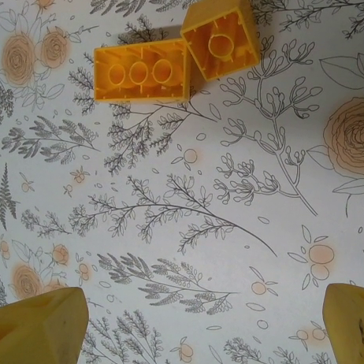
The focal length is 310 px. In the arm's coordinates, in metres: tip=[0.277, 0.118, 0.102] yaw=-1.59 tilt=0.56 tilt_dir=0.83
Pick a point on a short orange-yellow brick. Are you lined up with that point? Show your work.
Short orange-yellow brick: at (219, 34)
Where the gripper would land: (272, 232)
Offset right in the image ≈ -0.021 m
Offset up in the image ≈ 0.105 m
Image right, in the arm's axes = (cos(yaw), sin(yaw)) = (cos(-1.59), sin(-1.59)) = (-0.019, -1.000)
Image up, in the arm's axes = (-sin(yaw), cos(yaw)) = (1.000, -0.019)
Move = offset right × image right + offset up × image up = -0.021 × (-0.019, -1.000) + 0.105 × (1.000, -0.019) = (0.105, 0.019) m
New position = tip + move = (0.277, 0.118) + (0.105, 0.019) = (0.382, 0.137) m
Length of the move = √(0.105² + 0.019²) = 0.107 m
Lined up (within 0.02 m)? 0.107 ≥ 0.02, so no
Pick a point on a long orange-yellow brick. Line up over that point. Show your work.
Long orange-yellow brick: at (140, 70)
Where the gripper would land: (272, 232)
Offset right in the image ≈ -0.072 m
Offset up in the image ≈ 0.095 m
Image right, in the arm's axes = (cos(yaw), sin(yaw)) = (cos(-1.59), sin(-1.59)) = (-0.019, -1.000)
Image up, in the arm's axes = (-sin(yaw), cos(yaw)) = (1.000, -0.019)
Move = offset right × image right + offset up × image up = -0.072 × (-0.019, -1.000) + 0.095 × (1.000, -0.019) = (0.096, 0.070) m
New position = tip + move = (0.277, 0.118) + (0.096, 0.070) = (0.373, 0.188) m
Length of the move = √(0.096² + 0.070²) = 0.119 m
Lined up before the move (within 0.02 m)? 0.119 ≥ 0.02, so no
